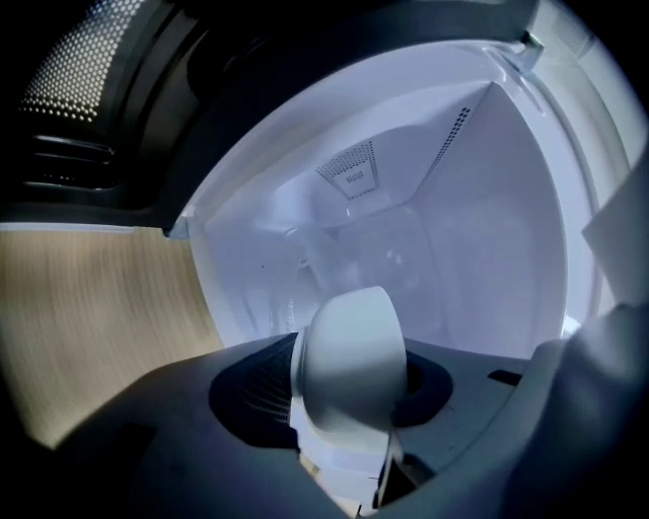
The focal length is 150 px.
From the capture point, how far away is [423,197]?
8.42 inches

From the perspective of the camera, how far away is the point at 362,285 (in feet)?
1.026

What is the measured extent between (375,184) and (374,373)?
0.211 metres

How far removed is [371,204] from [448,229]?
0.425ft

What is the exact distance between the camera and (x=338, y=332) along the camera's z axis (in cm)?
7.4

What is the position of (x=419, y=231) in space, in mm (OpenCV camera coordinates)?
(175, -51, 262)

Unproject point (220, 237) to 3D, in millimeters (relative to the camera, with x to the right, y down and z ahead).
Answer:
(-70, -14, 90)

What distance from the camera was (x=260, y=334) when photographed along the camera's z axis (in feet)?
0.337

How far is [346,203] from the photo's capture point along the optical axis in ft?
0.754

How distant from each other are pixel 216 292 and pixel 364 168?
17.5 cm

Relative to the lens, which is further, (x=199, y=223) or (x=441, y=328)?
(x=441, y=328)

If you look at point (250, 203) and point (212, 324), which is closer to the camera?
point (250, 203)

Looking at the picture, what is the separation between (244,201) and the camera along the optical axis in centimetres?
7.6

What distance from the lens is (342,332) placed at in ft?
0.241

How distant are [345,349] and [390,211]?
10.72 inches

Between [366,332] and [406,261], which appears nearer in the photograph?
[366,332]

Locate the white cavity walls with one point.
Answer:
(457, 223)

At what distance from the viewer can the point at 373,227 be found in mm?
290
